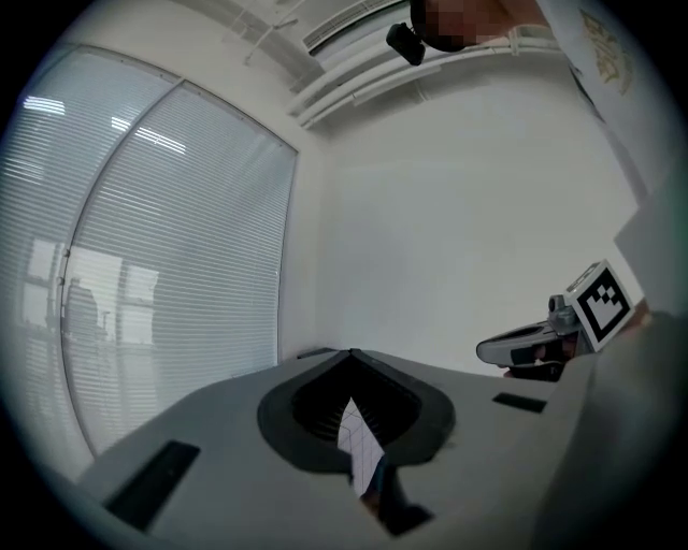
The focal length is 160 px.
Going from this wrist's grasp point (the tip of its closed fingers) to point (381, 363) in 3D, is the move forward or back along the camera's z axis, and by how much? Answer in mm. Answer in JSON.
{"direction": "back", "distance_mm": 24}

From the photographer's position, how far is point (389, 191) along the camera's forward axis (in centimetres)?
94.7

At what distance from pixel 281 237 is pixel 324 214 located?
1.410 ft

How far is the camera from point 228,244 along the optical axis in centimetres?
71.3

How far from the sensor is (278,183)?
99.5 cm

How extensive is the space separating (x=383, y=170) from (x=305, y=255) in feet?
2.66

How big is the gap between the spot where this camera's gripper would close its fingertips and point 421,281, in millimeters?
746

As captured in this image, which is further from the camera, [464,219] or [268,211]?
[268,211]

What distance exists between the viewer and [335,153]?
1339 mm

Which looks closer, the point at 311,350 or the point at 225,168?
the point at 225,168

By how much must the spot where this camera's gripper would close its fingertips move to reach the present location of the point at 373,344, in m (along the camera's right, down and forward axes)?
(0.142, 0.330, 0.723)

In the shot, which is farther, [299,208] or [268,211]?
[299,208]

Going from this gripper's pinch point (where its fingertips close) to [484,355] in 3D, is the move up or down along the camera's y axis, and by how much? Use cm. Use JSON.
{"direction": "down", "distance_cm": 4.9}

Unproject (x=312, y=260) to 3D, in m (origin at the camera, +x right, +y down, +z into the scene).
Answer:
(-0.244, -0.097, 1.159)

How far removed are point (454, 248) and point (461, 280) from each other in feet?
0.53

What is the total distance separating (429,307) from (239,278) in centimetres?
95.9

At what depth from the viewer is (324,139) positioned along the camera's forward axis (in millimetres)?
1445

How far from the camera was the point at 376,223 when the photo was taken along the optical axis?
959mm

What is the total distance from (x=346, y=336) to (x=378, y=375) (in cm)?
91.8

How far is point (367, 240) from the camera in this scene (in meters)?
0.98

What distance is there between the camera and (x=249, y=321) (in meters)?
0.76

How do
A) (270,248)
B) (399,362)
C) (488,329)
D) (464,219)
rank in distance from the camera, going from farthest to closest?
1. (270,248)
2. (464,219)
3. (488,329)
4. (399,362)

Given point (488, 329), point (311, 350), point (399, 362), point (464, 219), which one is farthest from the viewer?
point (311, 350)

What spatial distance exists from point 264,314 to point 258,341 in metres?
0.15

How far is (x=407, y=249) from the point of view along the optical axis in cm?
82.6

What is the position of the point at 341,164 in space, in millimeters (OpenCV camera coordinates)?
(-40, -952, 1257)

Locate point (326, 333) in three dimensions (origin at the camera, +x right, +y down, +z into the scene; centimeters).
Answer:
(-12.9, 39.3, 102.4)
